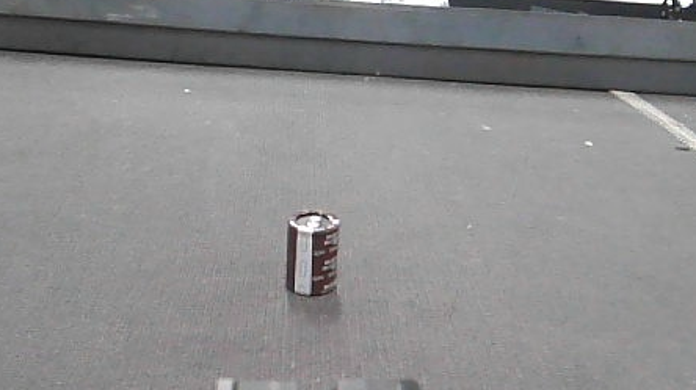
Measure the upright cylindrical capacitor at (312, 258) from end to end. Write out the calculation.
Actual size ≈ 4.7 cm
Opposite edges: (312, 212), (312, 295)
Apparent size = 295 - 212 = 83 px
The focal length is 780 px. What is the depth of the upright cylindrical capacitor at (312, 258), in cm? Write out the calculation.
Distance = focal length * actual size / apparent size = 780 * 4.7 / 83 = 44.2 cm
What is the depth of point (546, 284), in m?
0.470
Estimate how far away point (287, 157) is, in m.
0.645
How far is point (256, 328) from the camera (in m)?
0.408
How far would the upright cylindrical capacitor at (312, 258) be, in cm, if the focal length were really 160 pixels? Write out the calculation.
Distance = focal length * actual size / apparent size = 160 * 4.7 / 83 = 9.1 cm
